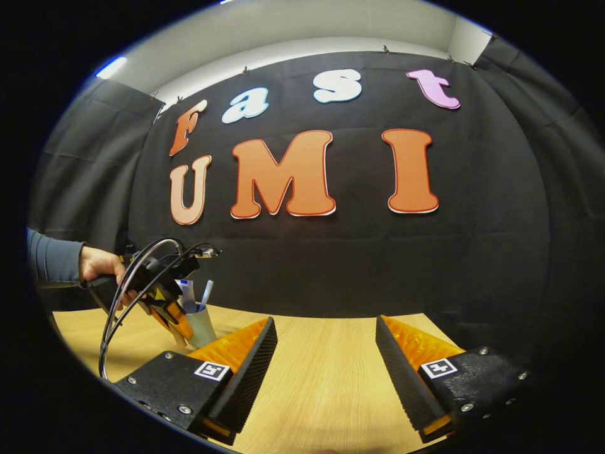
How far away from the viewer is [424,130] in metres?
0.505

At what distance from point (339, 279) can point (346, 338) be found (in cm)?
21.2

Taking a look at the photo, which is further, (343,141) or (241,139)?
(241,139)

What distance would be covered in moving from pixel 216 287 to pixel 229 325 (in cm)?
22.8

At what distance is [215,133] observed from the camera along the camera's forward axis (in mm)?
757

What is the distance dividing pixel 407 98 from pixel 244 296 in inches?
41.19

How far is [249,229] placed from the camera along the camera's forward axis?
2.263ft

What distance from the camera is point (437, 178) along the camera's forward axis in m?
0.499

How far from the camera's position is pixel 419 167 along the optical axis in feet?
1.688

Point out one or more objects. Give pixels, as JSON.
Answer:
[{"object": "cup", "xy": [202, 326]}]

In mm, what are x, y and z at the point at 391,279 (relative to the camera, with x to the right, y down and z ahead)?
(270, 181, 551)

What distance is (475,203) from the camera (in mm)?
457

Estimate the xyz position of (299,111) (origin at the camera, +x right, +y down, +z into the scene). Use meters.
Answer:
(-0.026, -0.491, 0.638)

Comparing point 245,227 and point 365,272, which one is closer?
point 365,272

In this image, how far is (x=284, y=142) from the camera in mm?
643

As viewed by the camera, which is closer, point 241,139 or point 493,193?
point 493,193

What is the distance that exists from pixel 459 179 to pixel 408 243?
296mm

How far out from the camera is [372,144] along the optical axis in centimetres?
55.7
